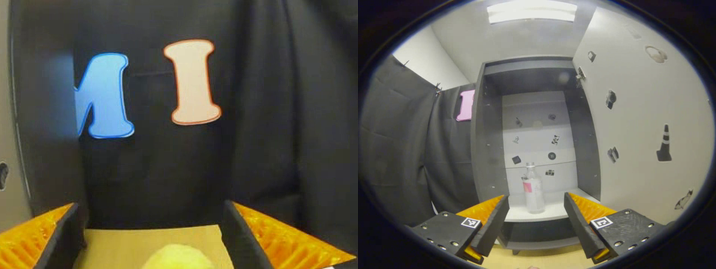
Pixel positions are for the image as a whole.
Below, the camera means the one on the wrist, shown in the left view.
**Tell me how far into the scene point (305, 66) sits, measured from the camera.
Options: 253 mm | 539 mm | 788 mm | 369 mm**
788 mm

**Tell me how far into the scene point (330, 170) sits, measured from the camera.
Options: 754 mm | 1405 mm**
754 mm

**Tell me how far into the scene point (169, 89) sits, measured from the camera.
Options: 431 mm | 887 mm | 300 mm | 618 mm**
887 mm

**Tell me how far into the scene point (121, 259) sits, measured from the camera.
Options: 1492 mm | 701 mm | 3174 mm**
701 mm

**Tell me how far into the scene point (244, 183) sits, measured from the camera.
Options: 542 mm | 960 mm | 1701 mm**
960 mm

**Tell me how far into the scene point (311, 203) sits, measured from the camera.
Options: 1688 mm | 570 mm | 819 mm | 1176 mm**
819 mm

